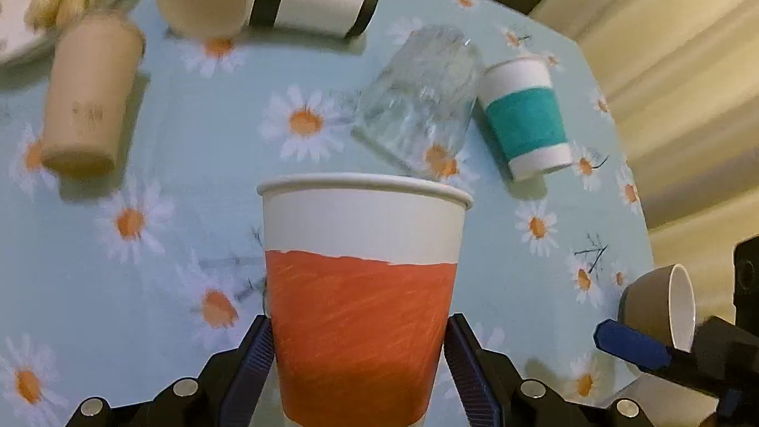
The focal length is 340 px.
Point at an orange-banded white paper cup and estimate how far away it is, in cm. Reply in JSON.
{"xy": [361, 253], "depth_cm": 8.8}
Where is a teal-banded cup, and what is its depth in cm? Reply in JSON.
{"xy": [516, 93], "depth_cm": 22.8}
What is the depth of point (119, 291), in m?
0.160
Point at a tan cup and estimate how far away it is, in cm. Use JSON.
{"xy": [99, 53], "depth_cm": 13.1}
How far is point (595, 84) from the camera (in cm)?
39.6
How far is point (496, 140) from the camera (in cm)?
27.8
